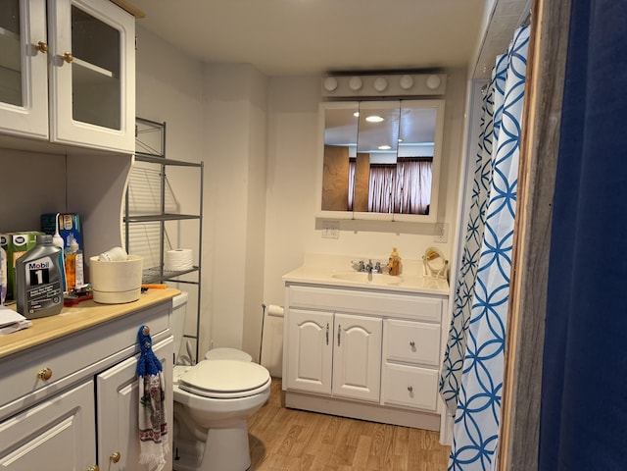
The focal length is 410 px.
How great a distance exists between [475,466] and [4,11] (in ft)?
6.07

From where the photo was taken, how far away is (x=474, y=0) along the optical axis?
70.2 inches

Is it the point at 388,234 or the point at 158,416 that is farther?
the point at 388,234

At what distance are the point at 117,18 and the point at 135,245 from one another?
3.83 feet

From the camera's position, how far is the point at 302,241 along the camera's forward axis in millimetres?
3057

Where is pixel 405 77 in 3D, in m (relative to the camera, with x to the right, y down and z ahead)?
(0.60, -1.04, 2.67)

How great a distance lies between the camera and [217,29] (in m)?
2.20

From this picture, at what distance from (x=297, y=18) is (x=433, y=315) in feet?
5.82

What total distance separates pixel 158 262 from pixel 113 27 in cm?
131

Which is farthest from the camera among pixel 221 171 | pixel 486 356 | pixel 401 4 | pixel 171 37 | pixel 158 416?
pixel 221 171

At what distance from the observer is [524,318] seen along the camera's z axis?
0.67 m

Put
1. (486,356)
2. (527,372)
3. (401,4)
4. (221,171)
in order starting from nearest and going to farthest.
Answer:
(527,372), (486,356), (401,4), (221,171)

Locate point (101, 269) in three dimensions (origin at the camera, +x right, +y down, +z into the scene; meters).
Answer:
(-0.76, 0.12, 1.45)

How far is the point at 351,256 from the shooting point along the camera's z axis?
2.98 meters

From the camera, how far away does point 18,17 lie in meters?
1.19

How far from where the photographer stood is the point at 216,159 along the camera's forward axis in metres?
2.82

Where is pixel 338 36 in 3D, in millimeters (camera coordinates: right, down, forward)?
(137, -1086, 2223)

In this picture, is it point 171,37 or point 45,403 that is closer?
point 45,403

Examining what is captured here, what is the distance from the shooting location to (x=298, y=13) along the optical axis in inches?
77.3

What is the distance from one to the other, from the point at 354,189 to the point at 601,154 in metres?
2.49

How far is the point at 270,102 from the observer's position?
304 cm

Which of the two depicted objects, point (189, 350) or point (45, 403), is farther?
point (189, 350)

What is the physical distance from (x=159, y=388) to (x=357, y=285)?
130 cm
